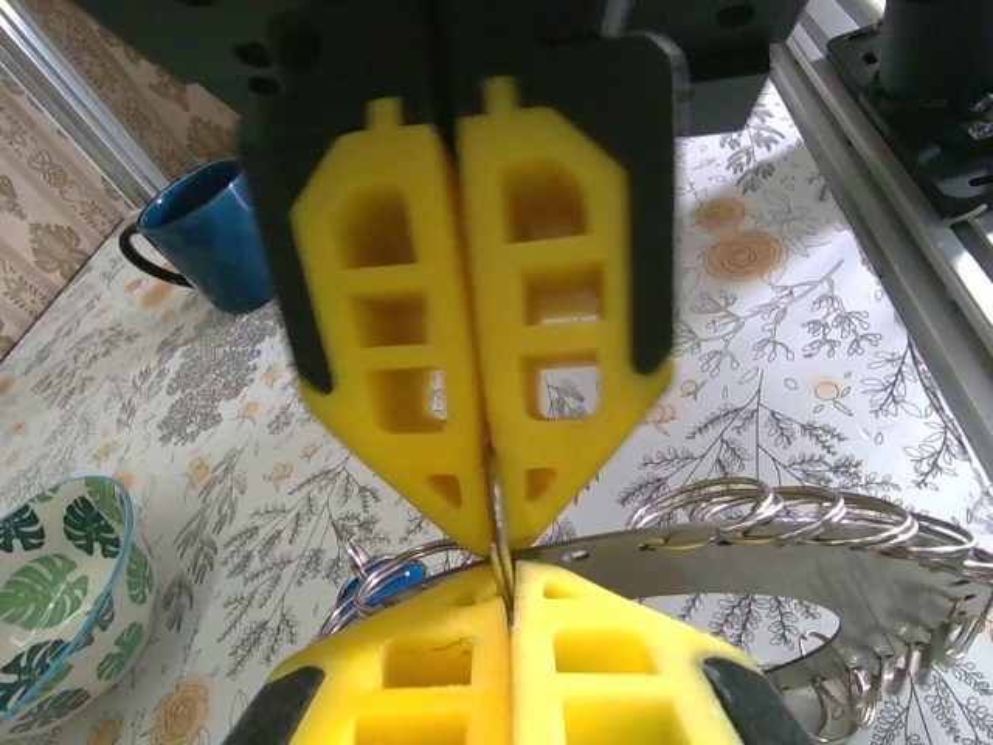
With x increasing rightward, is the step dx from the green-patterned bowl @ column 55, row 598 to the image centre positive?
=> Yes.
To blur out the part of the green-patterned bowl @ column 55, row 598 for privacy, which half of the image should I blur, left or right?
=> Left.
